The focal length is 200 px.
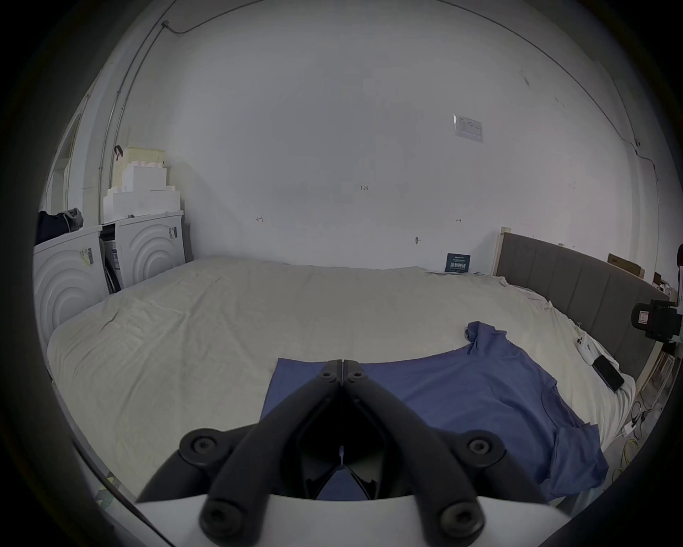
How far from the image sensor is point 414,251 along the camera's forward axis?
117.8 cm

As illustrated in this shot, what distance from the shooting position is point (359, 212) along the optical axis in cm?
113.2

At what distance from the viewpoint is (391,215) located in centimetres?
112.4

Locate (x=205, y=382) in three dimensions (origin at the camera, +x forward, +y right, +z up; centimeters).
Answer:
(30.0, -26.9, -21.3)

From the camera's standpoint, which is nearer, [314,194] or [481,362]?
[481,362]

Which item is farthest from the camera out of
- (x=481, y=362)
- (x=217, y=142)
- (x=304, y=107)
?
(x=217, y=142)

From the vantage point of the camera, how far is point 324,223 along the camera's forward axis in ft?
3.812

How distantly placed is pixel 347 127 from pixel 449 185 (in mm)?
700

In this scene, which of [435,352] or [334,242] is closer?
[435,352]

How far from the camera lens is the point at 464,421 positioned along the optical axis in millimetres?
250

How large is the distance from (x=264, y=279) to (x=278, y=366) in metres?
0.548

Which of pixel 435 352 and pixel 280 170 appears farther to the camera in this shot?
pixel 280 170

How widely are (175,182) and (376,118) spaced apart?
60.02 inches

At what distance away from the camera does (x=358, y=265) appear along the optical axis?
1.224 m

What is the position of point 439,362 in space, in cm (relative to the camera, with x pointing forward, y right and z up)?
(39.7, 22.1, -20.1)

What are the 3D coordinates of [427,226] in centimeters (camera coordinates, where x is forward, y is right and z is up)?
(112.6, 51.3, 28.9)

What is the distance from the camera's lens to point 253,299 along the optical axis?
65.8 centimetres

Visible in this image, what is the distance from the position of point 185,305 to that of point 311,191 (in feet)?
2.907

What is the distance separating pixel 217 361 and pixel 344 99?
4.567 feet

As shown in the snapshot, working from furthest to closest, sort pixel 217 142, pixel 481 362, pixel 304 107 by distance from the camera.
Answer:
pixel 217 142
pixel 304 107
pixel 481 362

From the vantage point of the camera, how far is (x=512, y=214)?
3.419 ft

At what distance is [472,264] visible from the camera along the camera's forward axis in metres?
1.170

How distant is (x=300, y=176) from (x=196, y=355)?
1.059 metres
